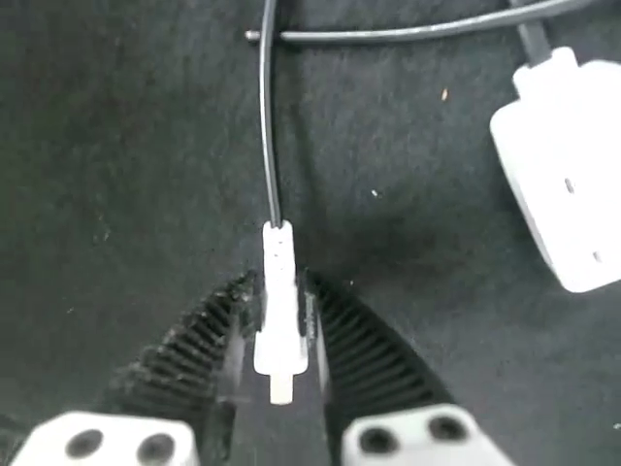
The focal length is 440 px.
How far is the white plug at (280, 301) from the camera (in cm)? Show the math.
Actual span: about 5.2 cm
Endpoints: (280, 228), (280, 404)
Apparent span = 404 - 228 = 176 px
Distance from the camera = focal length * actual span / apparent span = 440 * 5.2 / 176 = 13.0 cm
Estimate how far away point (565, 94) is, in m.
0.109
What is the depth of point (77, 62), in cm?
11.5
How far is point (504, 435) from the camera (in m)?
0.181
